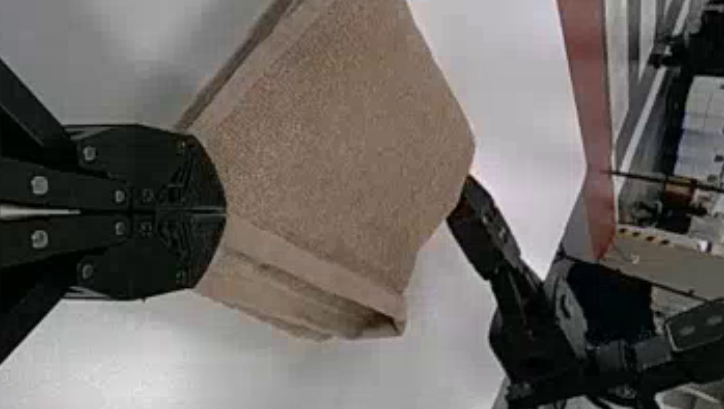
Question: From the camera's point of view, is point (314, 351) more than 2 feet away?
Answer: no

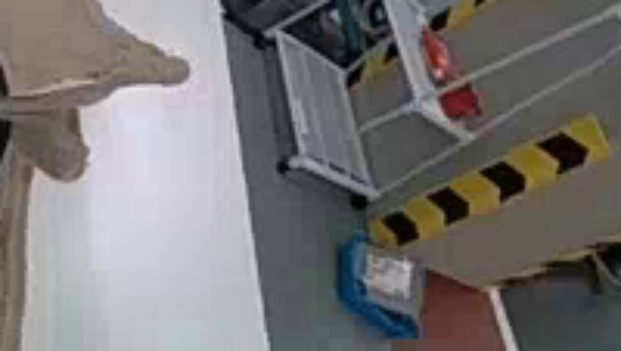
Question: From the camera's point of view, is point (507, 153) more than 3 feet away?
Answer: yes

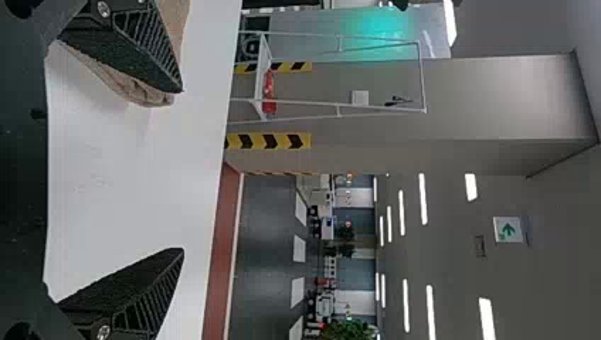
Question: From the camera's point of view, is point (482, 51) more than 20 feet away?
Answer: no

